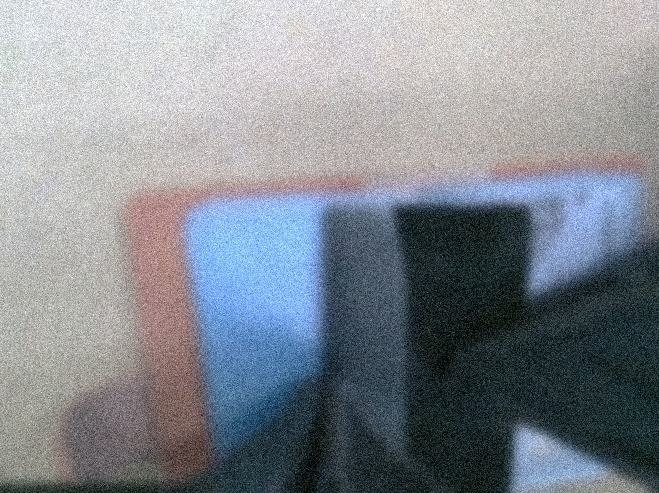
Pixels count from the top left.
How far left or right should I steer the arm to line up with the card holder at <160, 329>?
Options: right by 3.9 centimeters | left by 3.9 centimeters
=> left by 3.9 centimeters
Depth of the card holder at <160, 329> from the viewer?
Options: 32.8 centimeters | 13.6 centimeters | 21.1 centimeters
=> 13.6 centimeters
